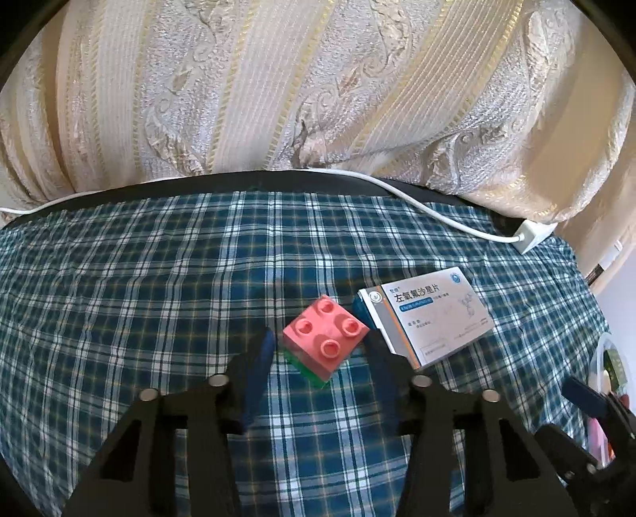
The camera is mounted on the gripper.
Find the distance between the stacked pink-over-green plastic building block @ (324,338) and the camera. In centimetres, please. 11.2 centimetres
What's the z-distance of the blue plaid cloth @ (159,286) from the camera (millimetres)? 155 millimetres
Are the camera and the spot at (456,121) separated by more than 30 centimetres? no
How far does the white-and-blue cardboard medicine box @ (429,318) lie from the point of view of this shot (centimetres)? 14.9 centimetres
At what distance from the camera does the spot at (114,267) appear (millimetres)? 157 millimetres
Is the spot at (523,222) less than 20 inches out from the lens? yes
